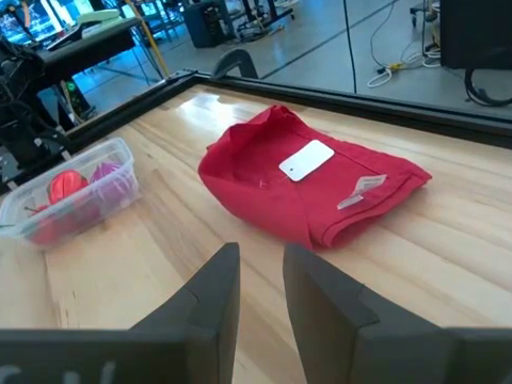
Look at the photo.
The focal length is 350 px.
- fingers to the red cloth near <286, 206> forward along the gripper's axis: 6.8 in
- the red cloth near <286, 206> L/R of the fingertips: right
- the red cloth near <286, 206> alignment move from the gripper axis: right by 1.4 in; down by 2.2 in
